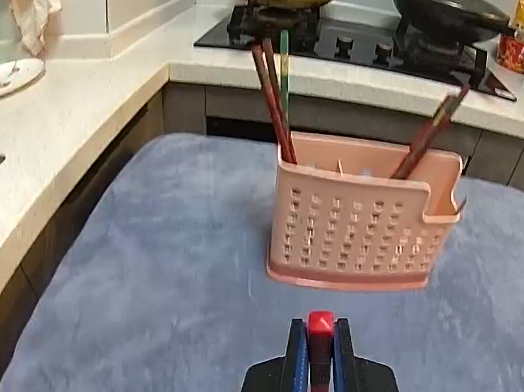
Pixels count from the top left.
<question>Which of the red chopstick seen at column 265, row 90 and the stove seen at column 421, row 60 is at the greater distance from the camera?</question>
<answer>The stove, it's more distant.</answer>
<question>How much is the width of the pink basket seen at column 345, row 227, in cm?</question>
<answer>Around 17.8 cm, I'd say.</answer>
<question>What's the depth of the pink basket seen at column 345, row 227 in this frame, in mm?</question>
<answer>Its depth is about 378 mm.</answer>
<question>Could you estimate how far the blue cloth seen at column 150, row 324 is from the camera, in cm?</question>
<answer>About 35.5 cm.</answer>
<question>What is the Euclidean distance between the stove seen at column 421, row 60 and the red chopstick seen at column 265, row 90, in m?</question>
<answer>Around 0.723 m, point to point.</answer>
